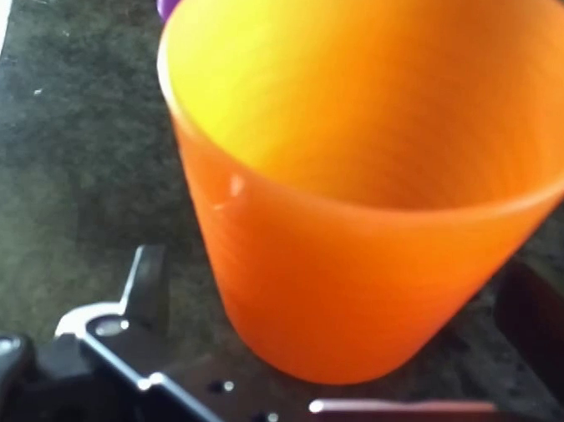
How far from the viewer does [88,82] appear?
8.86 inches

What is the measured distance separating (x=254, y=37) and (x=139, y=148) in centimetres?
8.6

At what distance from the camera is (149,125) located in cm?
21.3

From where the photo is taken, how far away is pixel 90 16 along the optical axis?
0.823 feet

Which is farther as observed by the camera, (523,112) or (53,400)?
(523,112)

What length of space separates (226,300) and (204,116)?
5.1cm

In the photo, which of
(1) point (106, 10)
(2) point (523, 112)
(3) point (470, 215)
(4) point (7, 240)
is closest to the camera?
(3) point (470, 215)

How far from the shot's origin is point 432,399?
0.527 feet

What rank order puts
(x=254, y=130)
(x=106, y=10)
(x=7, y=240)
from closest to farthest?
1. (x=254, y=130)
2. (x=7, y=240)
3. (x=106, y=10)

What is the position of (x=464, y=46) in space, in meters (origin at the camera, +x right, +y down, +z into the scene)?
(0.039, -0.035, 0.135)

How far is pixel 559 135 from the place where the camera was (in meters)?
0.116

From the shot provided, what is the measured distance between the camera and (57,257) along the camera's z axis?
0.177 m

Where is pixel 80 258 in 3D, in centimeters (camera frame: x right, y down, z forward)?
(-6.0, 1.4, 17.7)

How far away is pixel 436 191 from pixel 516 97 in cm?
3.9

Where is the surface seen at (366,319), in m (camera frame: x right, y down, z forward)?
(0.015, 0.020, 0.117)

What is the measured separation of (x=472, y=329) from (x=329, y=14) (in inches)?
3.67

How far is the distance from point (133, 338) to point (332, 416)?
0.039 meters

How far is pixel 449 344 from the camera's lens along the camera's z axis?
17.0cm

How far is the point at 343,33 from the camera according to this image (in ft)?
0.469

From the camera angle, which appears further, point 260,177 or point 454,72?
point 454,72

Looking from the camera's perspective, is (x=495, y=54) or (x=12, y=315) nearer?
(x=495, y=54)

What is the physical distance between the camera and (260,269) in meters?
0.114

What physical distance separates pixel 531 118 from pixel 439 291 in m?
0.043
